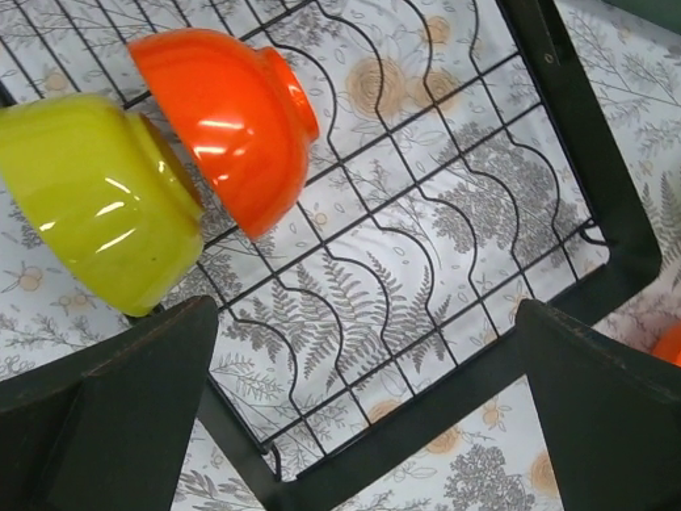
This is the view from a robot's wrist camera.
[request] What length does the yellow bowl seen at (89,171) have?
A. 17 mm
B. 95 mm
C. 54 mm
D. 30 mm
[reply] B
